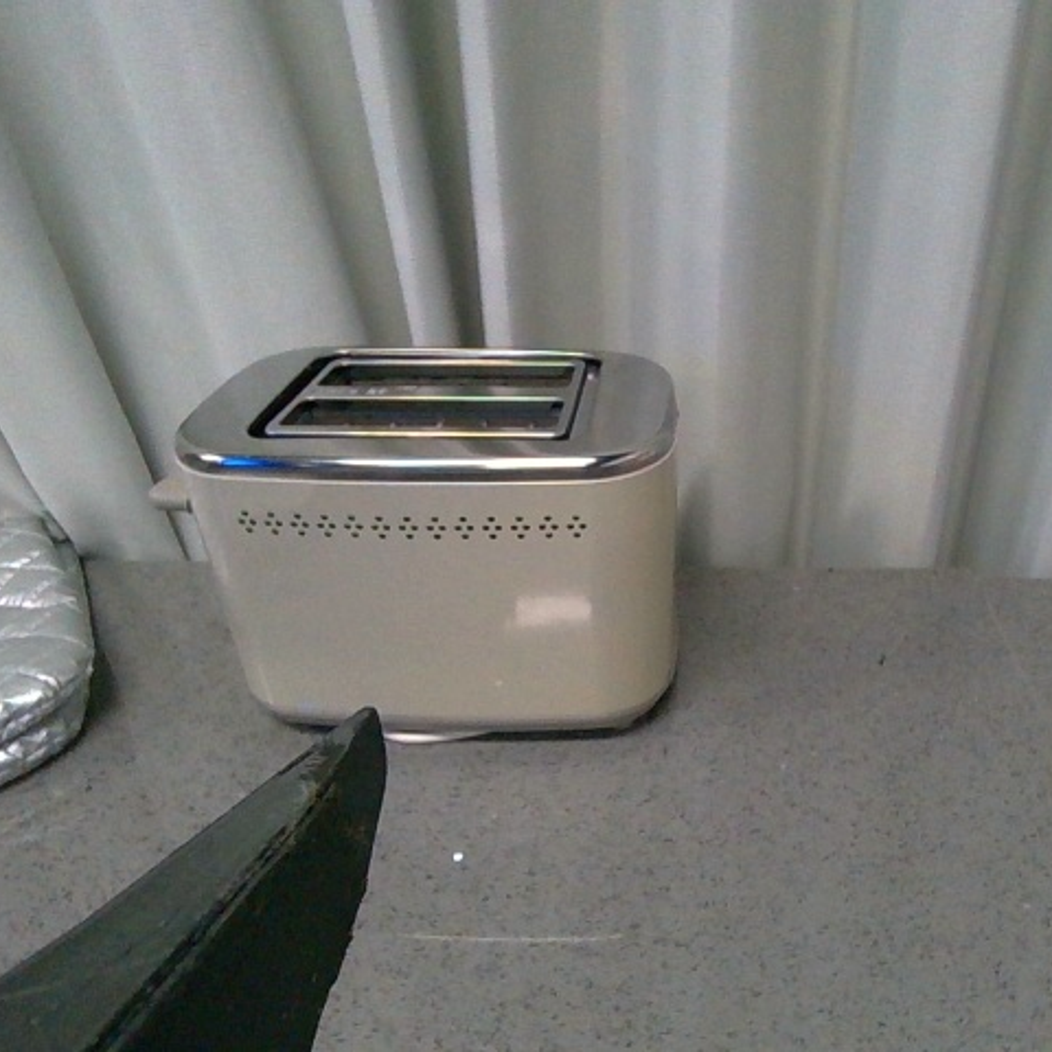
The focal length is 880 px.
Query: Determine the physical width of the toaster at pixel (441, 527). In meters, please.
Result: Looks like 0.234m.
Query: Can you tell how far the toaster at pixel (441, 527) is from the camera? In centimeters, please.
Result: It's about 41.2cm away.
